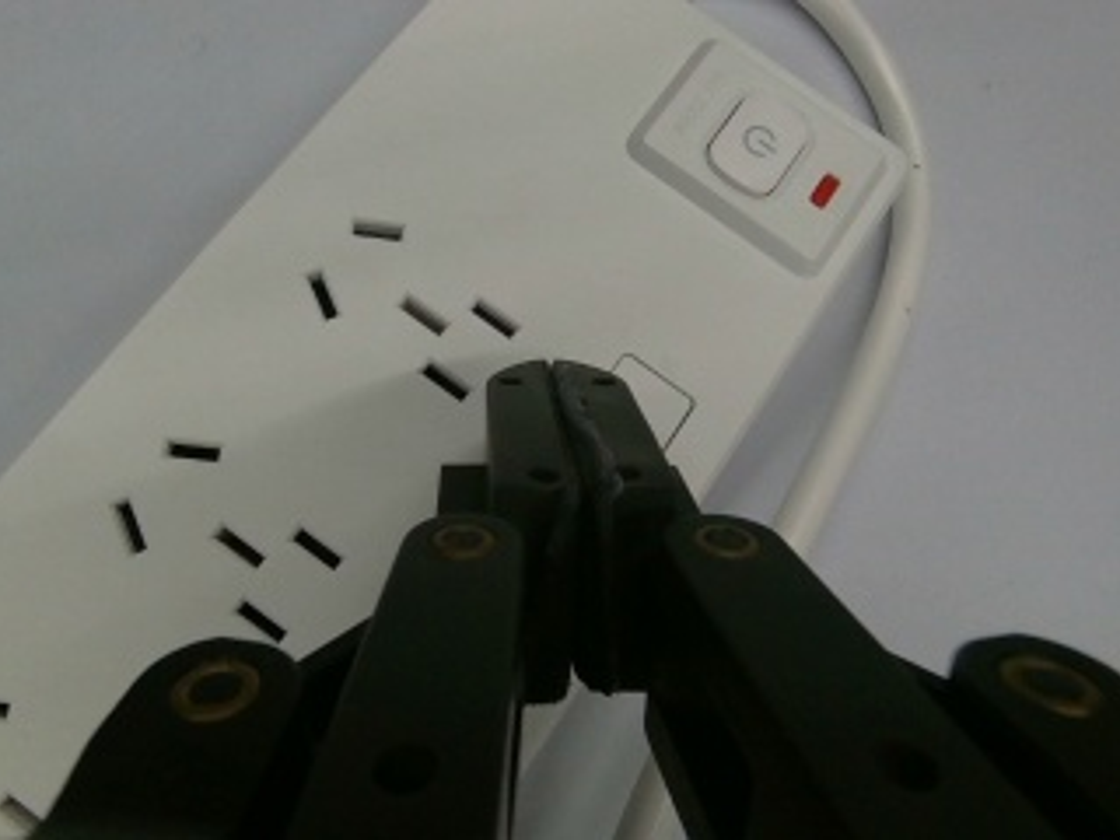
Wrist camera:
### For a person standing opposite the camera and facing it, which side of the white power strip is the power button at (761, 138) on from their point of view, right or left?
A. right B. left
B. left

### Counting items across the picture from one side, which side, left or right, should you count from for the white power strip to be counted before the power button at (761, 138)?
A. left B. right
A. left

